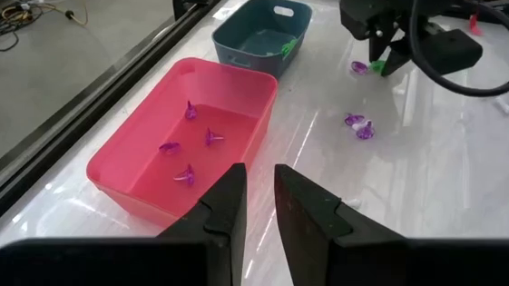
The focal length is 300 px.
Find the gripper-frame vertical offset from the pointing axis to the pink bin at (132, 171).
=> 9.6 cm down.
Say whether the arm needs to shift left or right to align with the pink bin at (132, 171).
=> Left.
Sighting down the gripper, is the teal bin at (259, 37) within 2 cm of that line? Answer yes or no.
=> No.
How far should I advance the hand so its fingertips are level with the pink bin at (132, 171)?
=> 17.7 cm.
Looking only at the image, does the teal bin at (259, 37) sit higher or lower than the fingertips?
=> Higher.
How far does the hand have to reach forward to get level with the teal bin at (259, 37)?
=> 40.9 cm.
